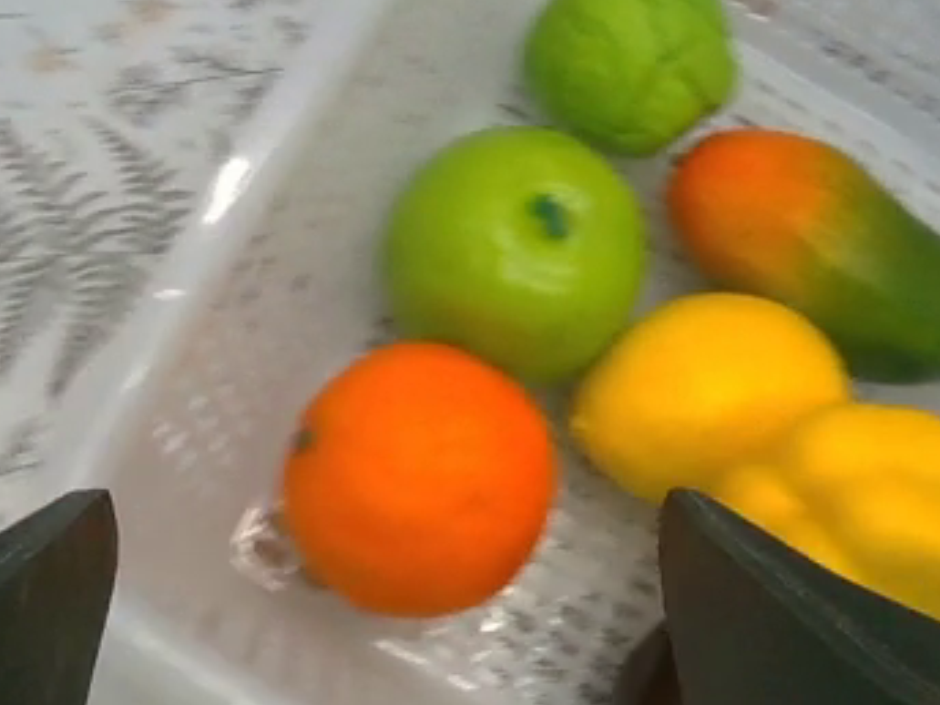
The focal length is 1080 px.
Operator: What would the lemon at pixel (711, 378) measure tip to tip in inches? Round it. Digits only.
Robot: 3
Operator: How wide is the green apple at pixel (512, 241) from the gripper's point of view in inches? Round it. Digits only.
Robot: 3
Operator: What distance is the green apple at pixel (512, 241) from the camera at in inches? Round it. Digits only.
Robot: 12
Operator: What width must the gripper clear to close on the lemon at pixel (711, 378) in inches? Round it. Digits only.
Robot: 2
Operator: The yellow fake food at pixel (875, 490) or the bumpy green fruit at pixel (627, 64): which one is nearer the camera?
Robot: yellow fake food
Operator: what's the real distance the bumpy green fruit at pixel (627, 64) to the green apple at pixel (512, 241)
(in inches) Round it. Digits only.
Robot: 3
